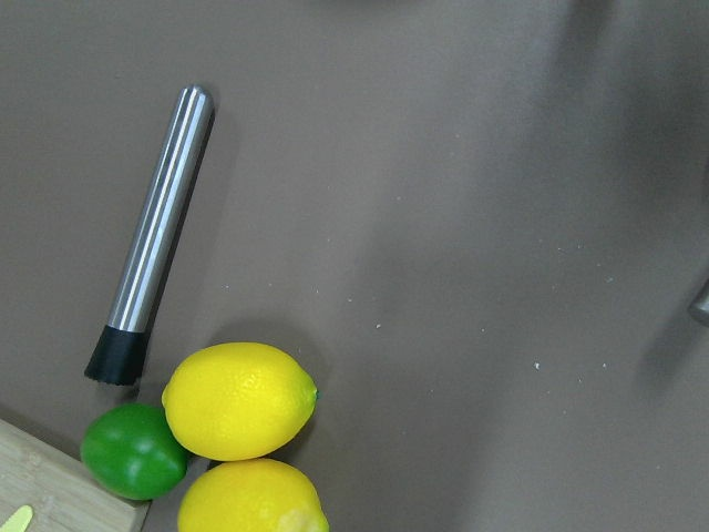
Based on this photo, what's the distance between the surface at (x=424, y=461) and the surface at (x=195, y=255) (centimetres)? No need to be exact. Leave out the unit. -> 20
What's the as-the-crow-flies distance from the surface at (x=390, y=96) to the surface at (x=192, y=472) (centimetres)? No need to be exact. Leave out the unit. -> 28
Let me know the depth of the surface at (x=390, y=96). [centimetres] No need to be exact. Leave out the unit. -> 34
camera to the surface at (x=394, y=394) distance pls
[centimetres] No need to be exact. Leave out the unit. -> 32
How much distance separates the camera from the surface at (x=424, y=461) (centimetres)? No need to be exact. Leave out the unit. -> 31
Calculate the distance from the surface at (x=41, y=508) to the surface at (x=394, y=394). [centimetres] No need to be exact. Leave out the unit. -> 25
